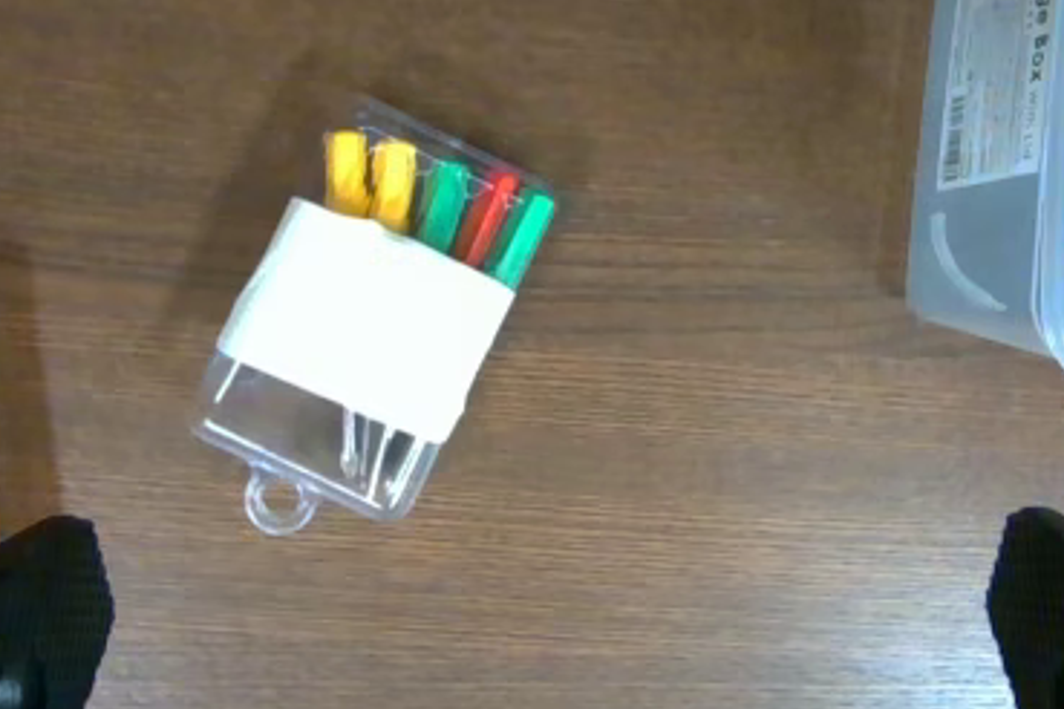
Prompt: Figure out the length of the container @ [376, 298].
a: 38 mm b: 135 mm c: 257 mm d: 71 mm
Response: b

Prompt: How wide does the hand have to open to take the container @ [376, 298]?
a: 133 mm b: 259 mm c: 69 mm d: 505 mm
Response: c

